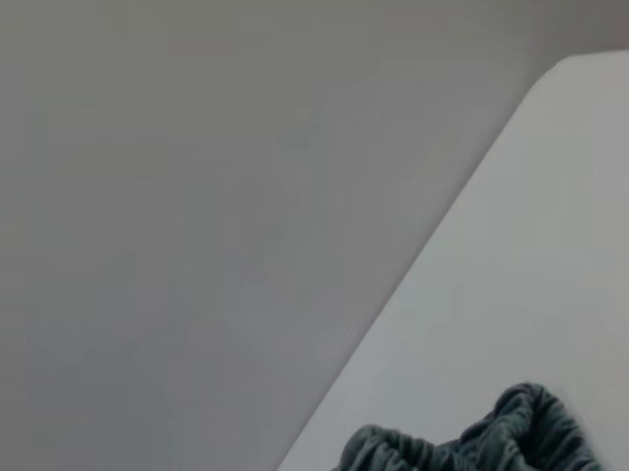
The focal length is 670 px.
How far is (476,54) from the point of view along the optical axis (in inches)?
15.84

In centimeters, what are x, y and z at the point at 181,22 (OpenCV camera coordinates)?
(-6.8, -10.9, 34.5)

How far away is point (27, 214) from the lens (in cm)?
35.2

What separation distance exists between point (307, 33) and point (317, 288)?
0.500ft

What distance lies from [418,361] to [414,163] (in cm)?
12.4

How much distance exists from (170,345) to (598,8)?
0.331 metres

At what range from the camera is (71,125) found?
1.129 feet

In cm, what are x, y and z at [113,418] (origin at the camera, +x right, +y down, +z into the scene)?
(-12.3, 11.2, 41.0)

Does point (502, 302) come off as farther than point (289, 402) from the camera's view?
No

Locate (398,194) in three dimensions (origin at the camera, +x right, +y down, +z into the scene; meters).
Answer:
(0.053, -0.026, 0.416)

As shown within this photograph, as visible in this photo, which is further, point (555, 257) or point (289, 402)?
point (289, 402)

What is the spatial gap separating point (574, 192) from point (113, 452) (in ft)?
1.017

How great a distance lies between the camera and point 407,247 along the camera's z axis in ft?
1.413

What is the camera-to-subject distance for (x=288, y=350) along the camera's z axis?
0.423 m

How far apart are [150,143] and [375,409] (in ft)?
0.620

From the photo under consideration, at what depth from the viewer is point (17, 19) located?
321 mm

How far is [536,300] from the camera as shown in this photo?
0.305m

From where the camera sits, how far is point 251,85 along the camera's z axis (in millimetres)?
365

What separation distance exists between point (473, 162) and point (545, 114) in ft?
0.174

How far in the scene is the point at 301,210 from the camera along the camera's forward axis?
0.397 metres
